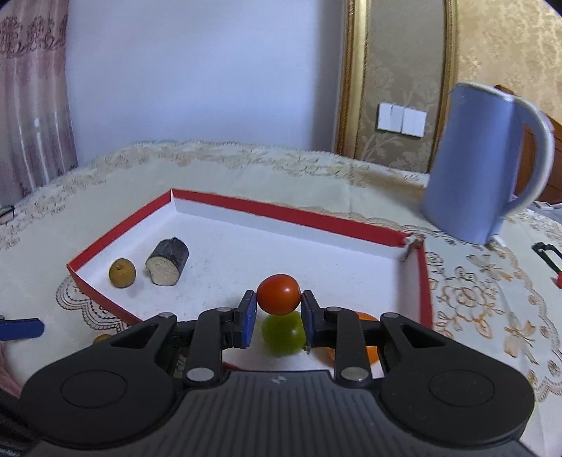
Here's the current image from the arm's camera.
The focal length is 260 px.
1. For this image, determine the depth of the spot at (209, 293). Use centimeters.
22.5 cm.
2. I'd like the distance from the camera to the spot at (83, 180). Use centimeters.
46.3 cm.
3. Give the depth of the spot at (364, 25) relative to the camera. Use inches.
22.7 in.
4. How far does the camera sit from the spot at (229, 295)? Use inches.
8.8 in.
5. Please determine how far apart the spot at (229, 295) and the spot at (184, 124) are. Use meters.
0.863 m.
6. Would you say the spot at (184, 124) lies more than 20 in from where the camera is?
Yes.
